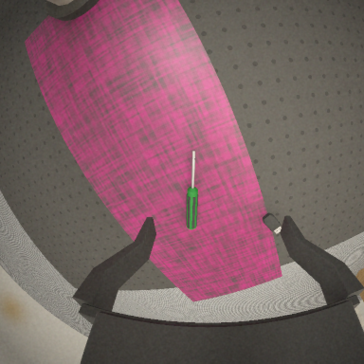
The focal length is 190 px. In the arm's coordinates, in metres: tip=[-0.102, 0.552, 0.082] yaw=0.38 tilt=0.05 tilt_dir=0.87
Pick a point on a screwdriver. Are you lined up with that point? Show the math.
Screwdriver: at (191, 200)
Where the gripper would land: (209, 165)
Offset right in the picture ≈ -0.022 m
Offset up in the picture ≈ -0.040 m
Picture right, in the arm's axes = (cos(yaw), sin(yaw)) = (cos(0.38), sin(0.38)) = (0.929, 0.371)
Picture up, in the arm's axes = (-sin(yaw), cos(yaw)) = (-0.371, 0.929)
Move = offset right × picture right + offset up × picture up = -0.022 × (0.929, 0.371) + (-0.040) × (-0.371, 0.929) = (-0.006, -0.045) m
Goal = tip + move = (-0.102, 0.552) + (-0.006, -0.045) = (-0.108, 0.507) m
Distance to move = √((-0.006)² + (-0.045)²) = 0.045 m
Lined up (within 0.02 m)? 0.045 ≥ 0.02, so no
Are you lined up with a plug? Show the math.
Plug: at (272, 223)
Where the gripper would land: (209, 165)
Offset right in the picture ≈ 0.091 m
Offset up in the picture ≈ -0.087 m
Picture right, in the arm's axes = (cos(yaw), sin(yaw)) = (cos(0.38), sin(0.38)) = (0.929, 0.371)
Picture up, in the arm's axes = (-sin(yaw), cos(yaw)) = (-0.371, 0.929)
Move = offset right × picture right + offset up × picture up = 0.091 × (0.929, 0.371) + (-0.087) × (-0.371, 0.929) = (0.117, -0.047) m
Goal = tip + move = (-0.102, 0.552) + (0.117, -0.047) = (0.015, 0.505) m
Distance to move = √(0.117² + (-0.047)²) = 0.126 m
Lined up (within 0.02 m)? 0.126 ≥ 0.02, so no
